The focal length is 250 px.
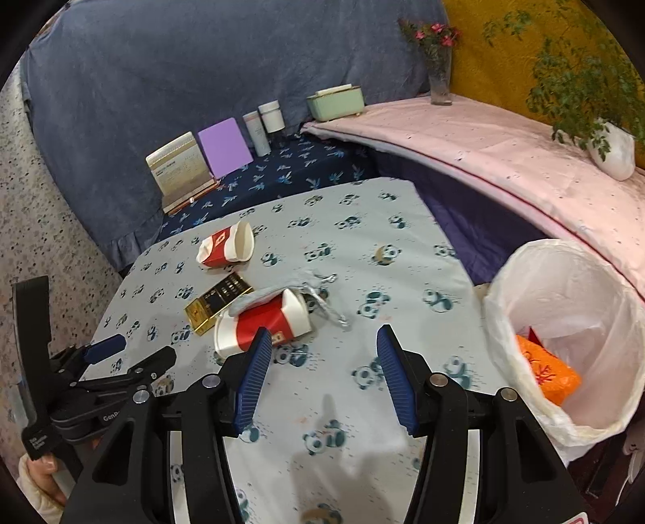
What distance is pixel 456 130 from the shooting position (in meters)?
0.507

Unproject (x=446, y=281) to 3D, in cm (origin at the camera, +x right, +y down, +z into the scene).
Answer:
(12.9, 1.1, 24.4)

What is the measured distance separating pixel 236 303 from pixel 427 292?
0.188m

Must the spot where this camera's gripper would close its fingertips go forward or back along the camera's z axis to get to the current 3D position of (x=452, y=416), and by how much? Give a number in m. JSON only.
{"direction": "back", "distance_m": 0.071}

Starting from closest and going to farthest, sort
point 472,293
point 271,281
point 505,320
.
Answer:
point 505,320 < point 472,293 < point 271,281

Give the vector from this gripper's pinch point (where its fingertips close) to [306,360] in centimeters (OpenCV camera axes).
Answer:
(-1.8, 4.7, 9.3)

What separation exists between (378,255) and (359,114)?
0.758m

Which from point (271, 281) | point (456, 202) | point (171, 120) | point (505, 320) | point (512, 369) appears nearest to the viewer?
point (512, 369)

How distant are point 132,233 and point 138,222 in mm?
49

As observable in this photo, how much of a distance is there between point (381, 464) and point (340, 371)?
3.57 inches

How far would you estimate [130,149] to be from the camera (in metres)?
0.630

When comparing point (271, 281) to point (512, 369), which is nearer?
point (512, 369)

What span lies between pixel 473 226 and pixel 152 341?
72.7 centimetres

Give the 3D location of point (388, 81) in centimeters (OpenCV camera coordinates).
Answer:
(28.8, -84.8, 85.3)

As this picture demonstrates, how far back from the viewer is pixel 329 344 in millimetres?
229

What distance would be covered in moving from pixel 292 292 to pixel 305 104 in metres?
0.932

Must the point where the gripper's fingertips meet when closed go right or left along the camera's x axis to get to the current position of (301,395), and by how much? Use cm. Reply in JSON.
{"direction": "left", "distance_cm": 2.1}

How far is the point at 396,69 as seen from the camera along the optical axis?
32.01 inches

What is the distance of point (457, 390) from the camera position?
0.224 feet

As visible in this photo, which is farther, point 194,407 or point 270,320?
point 270,320

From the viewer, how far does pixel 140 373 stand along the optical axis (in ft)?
0.420

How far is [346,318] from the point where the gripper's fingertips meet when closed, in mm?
118

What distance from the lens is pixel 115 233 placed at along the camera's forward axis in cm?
71.0

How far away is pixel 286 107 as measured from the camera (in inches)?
33.04

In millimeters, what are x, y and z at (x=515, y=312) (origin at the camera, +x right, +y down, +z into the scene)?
(283, 61, 286)

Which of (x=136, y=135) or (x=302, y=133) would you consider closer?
(x=136, y=135)

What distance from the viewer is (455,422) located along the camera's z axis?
55 mm
